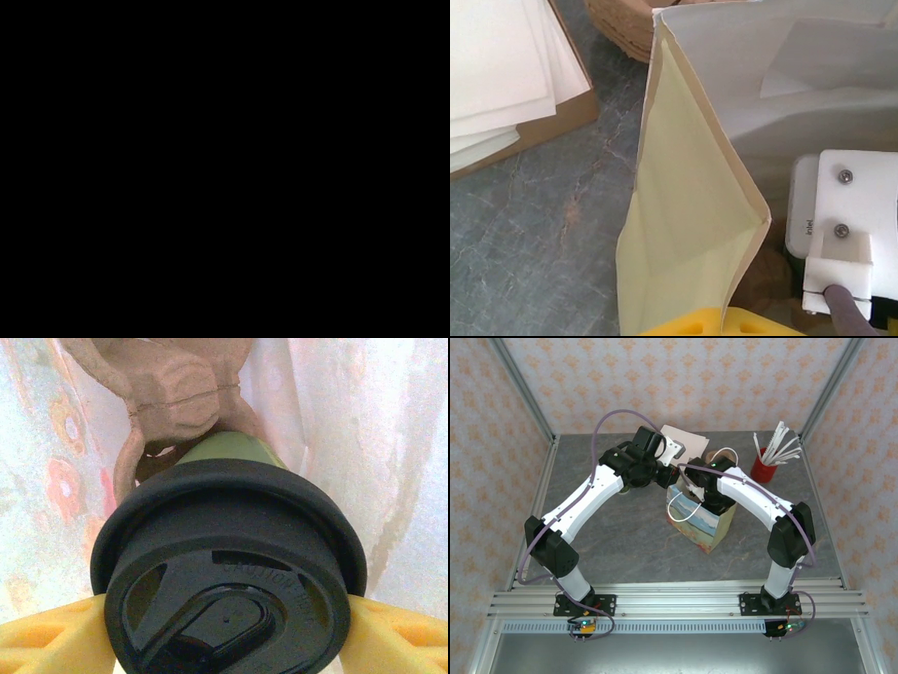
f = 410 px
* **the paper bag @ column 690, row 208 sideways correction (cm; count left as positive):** 1
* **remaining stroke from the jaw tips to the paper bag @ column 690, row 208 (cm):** 3
